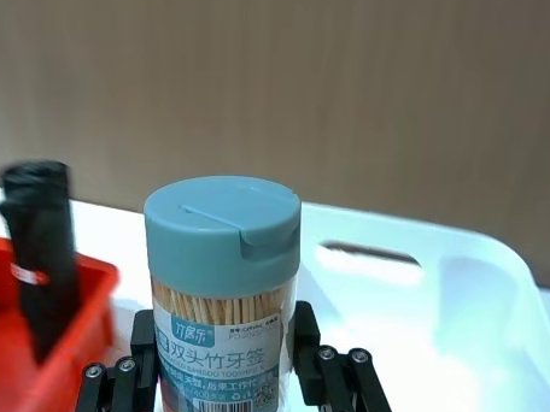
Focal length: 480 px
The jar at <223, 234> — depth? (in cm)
11.8
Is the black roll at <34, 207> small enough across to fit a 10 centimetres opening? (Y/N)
Y
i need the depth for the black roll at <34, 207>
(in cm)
31.0
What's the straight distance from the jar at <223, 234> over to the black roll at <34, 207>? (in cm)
22.7
